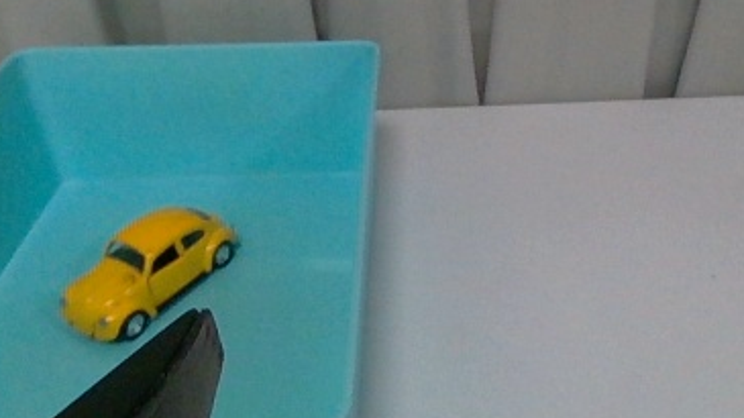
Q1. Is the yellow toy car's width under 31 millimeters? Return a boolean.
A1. false

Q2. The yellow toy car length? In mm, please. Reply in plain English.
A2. Looks like 91 millimeters.

